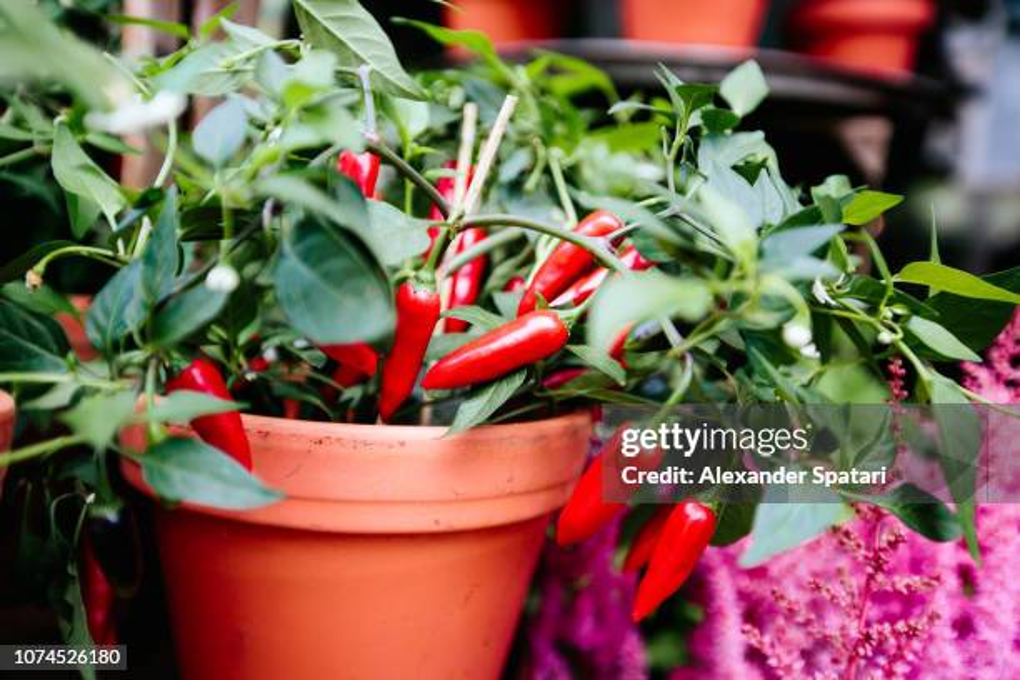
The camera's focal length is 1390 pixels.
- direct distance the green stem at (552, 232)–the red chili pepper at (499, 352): 0.045 metres
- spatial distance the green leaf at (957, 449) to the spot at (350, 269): 0.204 metres
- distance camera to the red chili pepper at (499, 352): 0.476 metres
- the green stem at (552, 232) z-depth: 0.467 metres
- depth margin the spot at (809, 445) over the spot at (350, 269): 0.094 metres
